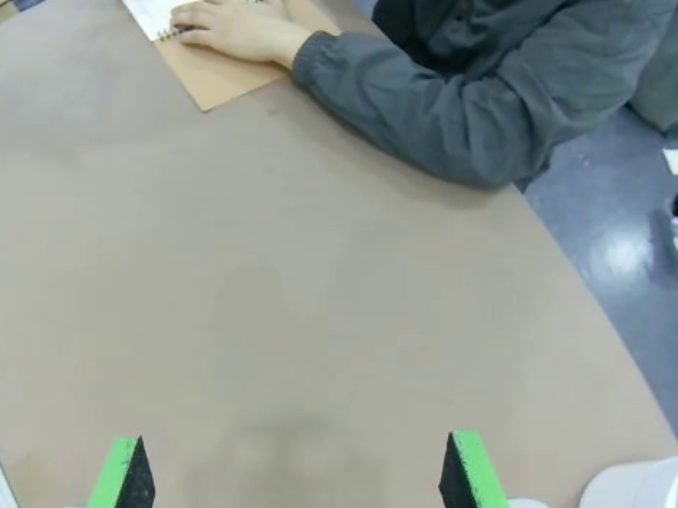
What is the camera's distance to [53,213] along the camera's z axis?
1.579ft

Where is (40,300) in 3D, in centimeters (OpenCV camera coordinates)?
(-28.7, 4.0, 44.5)

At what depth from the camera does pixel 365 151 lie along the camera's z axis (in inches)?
21.59

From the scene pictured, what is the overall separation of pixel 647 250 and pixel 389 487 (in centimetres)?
160.4

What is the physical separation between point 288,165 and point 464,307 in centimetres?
22.7

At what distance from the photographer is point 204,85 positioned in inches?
22.14

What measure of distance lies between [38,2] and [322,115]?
75.57 inches

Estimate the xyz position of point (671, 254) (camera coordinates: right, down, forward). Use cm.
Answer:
(120.6, -2.5, 162.6)

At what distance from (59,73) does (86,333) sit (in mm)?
340

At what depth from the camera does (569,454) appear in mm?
444

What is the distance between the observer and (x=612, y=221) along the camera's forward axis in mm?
1641

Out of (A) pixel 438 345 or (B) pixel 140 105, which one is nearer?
(A) pixel 438 345

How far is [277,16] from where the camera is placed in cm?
57.8

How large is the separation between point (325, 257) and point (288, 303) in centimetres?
5.8

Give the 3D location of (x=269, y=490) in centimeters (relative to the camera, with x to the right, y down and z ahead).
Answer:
(-5.7, 19.8, 40.5)

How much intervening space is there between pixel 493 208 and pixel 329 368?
0.244 meters

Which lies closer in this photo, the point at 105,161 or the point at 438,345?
the point at 438,345

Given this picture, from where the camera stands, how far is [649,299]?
1544 millimetres

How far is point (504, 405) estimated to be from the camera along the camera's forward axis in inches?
18.00

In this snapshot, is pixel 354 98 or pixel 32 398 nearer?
pixel 32 398

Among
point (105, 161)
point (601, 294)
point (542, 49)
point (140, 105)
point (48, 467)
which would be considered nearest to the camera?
point (48, 467)

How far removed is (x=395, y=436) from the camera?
43.5 cm

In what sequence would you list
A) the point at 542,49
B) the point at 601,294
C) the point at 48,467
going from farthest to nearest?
the point at 601,294, the point at 542,49, the point at 48,467
